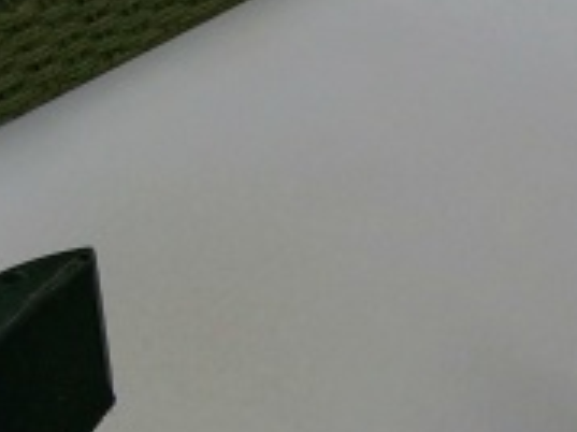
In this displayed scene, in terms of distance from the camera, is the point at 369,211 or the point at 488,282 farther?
the point at 369,211

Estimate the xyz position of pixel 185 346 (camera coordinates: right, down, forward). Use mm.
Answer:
(-39, 51, 283)

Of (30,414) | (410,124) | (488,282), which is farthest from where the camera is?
(410,124)

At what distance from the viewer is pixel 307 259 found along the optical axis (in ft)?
0.978

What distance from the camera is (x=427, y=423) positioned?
0.226 m

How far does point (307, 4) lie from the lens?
1.568 feet

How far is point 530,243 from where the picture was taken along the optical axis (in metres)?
0.270

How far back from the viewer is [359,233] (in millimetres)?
302

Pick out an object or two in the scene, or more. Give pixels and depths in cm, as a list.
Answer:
- basket [20,14]: 43.5 cm
- white board [472,127]: 33.4 cm

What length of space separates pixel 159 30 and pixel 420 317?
0.304m

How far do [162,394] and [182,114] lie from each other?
0.192 meters

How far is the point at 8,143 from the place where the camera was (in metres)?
0.441

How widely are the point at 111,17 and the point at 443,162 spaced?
0.252m

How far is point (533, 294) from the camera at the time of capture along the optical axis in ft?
0.823

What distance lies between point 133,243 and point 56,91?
169 mm

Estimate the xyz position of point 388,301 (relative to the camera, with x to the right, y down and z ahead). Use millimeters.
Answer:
(39, 33, 269)

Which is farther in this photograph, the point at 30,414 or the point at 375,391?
the point at 375,391

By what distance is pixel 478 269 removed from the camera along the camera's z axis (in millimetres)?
267
